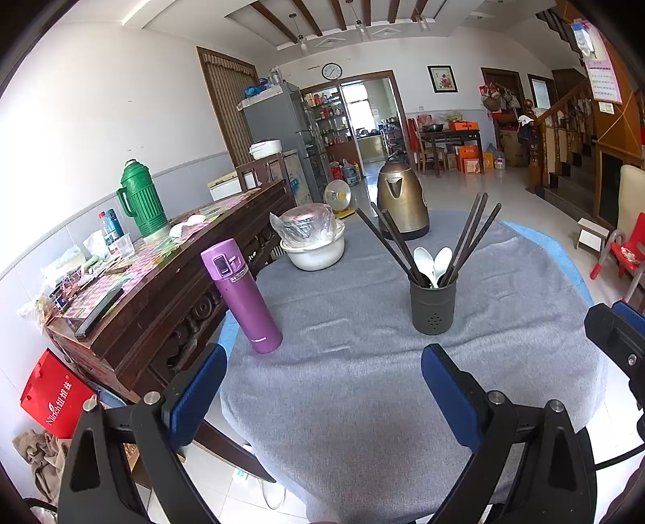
1. what depth is point [275, 376] at
Use millimeters. Leave out the unit.
388
2. Work out how far the wooden sideboard near [169, 290] is from point [199, 464]. Use millimeters. Leave out the unit.
895
3. Depth comparison between the wooden sideboard near [169, 290] and point [199, 464]: which is farther?
point [199, 464]
4. depth of point [292, 173]
Use millimeters. Leave out the unit.
2275
5. Farther one, point [229, 190] or point [513, 160]?
point [513, 160]
6. Give me the range from the camera to point [472, 269]. Use millimeters. Leave out the unit.
476
